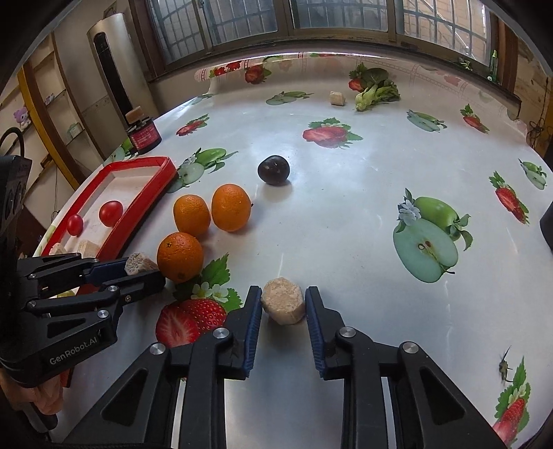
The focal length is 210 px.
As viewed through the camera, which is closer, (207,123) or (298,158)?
(298,158)

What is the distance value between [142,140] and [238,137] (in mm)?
204

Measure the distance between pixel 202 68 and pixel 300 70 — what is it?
4.317 ft

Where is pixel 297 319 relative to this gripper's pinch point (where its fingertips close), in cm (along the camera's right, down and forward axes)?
(0.8, 1.0, -1.5)

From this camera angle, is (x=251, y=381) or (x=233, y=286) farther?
(x=233, y=286)

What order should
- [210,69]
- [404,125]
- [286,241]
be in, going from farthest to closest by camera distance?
[210,69]
[404,125]
[286,241]

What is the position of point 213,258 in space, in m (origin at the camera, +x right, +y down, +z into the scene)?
(-0.053, 0.016, 0.157)

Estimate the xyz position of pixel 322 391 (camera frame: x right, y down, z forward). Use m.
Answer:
(0.023, 0.086, 0.095)

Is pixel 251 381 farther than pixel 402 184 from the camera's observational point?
No

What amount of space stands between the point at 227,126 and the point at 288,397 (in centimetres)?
35.3

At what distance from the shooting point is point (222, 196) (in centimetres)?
14.9

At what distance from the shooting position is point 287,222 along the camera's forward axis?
0.548 ft

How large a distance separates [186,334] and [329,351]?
0.101m

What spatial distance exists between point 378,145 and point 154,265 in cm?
26.0

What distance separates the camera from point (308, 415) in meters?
0.087

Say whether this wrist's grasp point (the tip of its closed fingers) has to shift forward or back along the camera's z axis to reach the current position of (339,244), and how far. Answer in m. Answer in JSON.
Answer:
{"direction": "forward", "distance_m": 0.020}

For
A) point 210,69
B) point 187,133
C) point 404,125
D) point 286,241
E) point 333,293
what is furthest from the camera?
point 210,69

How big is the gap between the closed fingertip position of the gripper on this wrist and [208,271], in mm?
61

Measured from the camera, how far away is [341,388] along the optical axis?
9.4 cm

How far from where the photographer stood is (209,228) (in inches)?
6.89

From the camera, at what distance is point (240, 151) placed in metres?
0.244

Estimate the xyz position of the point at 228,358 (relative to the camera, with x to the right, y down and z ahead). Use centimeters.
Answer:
(-2.0, 4.5, 6.9)

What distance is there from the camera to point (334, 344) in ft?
0.246

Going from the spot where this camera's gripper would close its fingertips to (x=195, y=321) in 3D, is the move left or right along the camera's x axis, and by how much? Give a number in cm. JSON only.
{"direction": "left", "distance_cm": 6.0}

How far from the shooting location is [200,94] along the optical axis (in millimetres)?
1332

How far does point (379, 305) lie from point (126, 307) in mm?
197

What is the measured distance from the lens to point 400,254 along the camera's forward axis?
13.6cm
